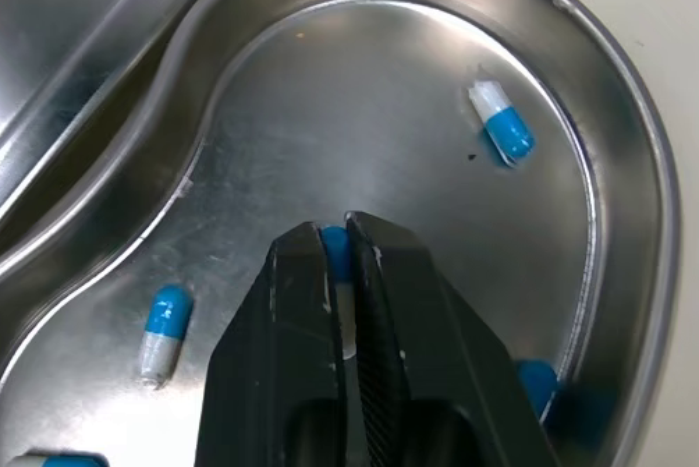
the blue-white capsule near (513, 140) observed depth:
12.2 cm
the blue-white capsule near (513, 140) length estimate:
2.1 cm
